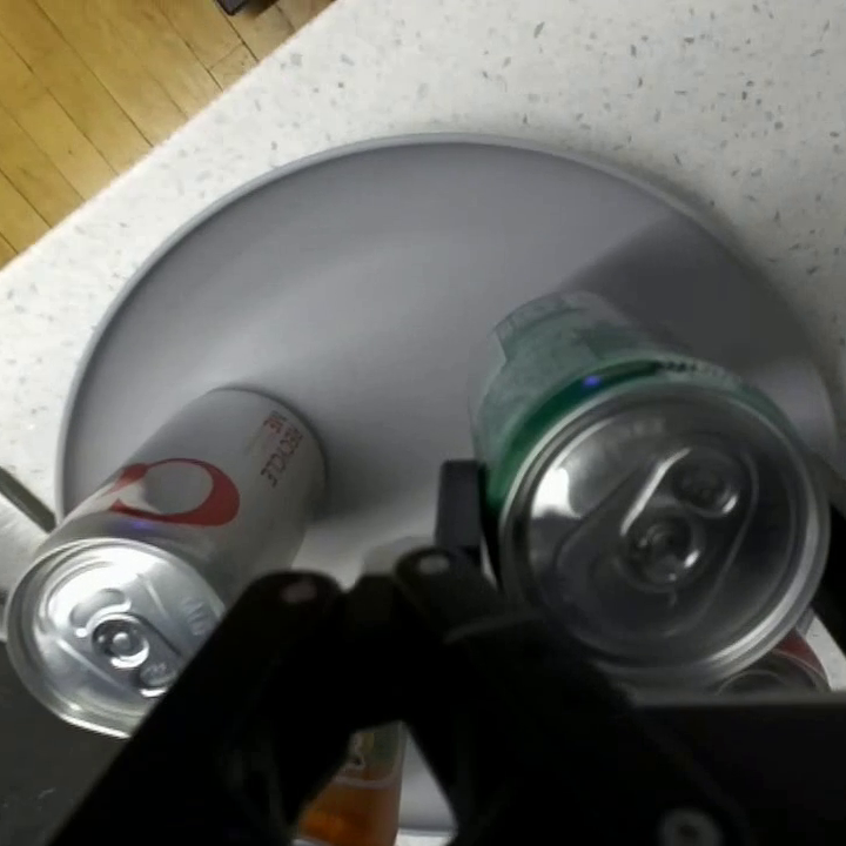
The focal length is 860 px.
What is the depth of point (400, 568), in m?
0.122
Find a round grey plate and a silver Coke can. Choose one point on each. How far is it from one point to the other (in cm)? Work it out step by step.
Round grey plate: pixel (323, 295), depth ≈ 27.6 cm
Silver Coke can: pixel (188, 524), depth ≈ 20.1 cm
Gap across the image ≈ 6.7 cm
Depth gap = 27.6 - 20.1 = 7.5 cm
Straight-line distance = √(gap across the image² + depth gap²) = √(6.7² + 7.5²) = 10.1 cm
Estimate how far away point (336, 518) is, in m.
0.304
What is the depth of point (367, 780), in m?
0.246
